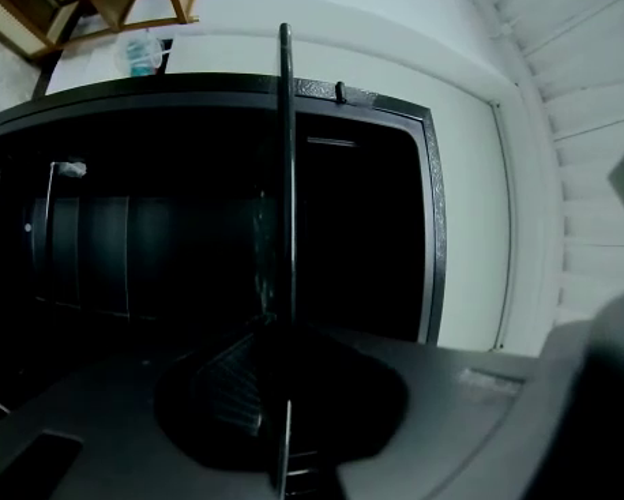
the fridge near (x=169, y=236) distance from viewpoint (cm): 35.7
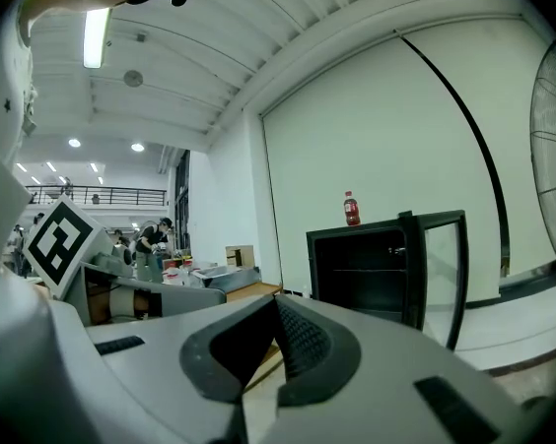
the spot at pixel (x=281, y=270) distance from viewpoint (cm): 142.1
